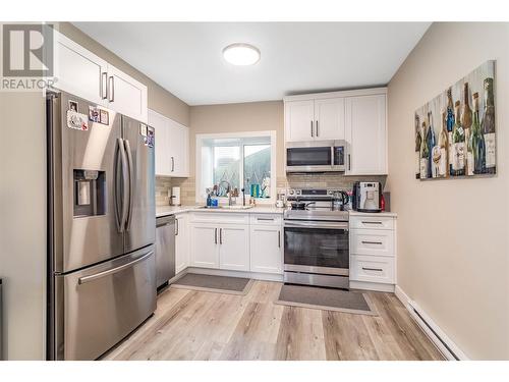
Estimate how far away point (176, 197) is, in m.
3.68
